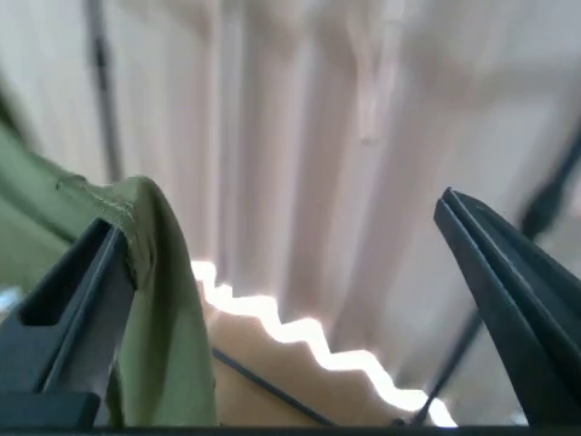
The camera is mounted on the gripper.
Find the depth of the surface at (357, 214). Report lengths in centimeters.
Close to 88.1 cm.
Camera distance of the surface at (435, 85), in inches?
26.8 in, roughly.
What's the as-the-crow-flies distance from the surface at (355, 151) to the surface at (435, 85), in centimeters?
Around 19.2 cm.
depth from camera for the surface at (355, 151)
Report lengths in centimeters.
The depth is 80.4 cm.
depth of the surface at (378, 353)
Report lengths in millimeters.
The depth is 1074 mm.
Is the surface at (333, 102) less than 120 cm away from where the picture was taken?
yes
